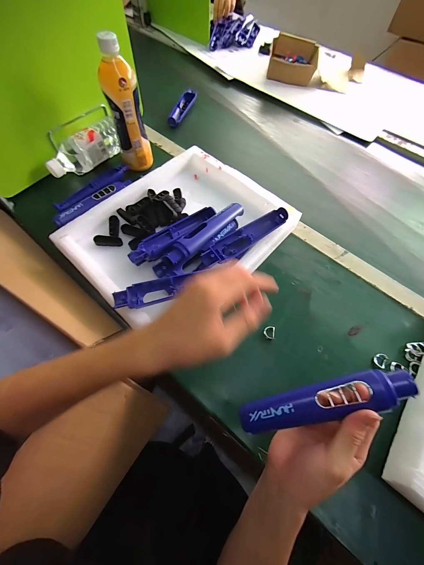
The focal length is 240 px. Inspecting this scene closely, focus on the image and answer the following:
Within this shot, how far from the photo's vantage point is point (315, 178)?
1.868ft

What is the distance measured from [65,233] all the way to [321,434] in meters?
0.461

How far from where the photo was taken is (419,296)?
16.57 inches

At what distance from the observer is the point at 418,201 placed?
1.767 feet

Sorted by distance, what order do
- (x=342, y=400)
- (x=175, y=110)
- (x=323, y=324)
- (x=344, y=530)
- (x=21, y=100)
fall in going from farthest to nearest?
(x=175, y=110)
(x=21, y=100)
(x=323, y=324)
(x=344, y=530)
(x=342, y=400)

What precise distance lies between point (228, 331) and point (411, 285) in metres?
0.429

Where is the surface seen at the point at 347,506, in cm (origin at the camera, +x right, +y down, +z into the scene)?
(16.3, 27.0, 28.3)

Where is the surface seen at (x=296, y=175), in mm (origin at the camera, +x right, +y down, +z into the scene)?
(206, -260, 574)

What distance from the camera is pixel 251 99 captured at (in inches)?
28.60

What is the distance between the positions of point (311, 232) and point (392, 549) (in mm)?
459

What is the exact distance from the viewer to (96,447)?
34.2 cm

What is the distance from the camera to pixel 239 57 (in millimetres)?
824

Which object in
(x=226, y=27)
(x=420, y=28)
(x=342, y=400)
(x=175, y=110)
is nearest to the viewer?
(x=342, y=400)

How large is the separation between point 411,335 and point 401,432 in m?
0.156

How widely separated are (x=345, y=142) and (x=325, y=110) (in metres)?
0.146

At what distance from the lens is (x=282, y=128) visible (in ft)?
2.141

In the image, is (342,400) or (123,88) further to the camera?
(123,88)

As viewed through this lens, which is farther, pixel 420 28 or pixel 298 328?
pixel 420 28

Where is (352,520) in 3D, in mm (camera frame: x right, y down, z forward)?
(166, 281, 278)

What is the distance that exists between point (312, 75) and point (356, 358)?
0.862m

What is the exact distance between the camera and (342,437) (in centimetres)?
21.9

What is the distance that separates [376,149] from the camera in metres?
0.642

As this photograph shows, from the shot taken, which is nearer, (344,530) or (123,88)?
(344,530)
